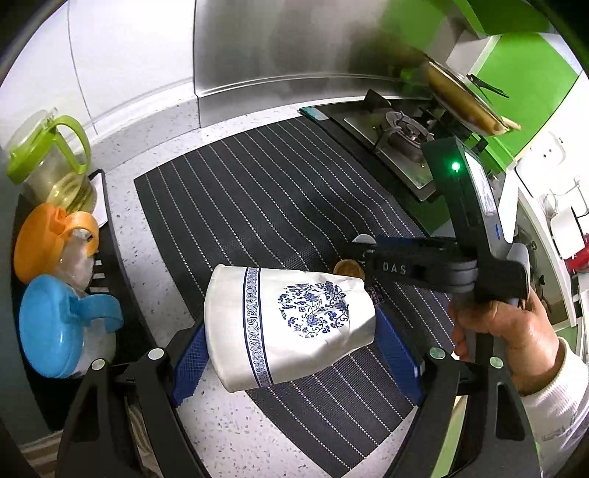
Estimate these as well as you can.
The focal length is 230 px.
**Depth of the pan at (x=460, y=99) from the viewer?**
36.8 cm.

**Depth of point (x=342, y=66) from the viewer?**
35.1 cm.

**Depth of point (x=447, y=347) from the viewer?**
22.3 cm.

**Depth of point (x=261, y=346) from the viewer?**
9.6 cm.

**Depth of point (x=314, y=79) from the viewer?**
34.5 cm.

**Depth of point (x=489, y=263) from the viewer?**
9.5 cm.

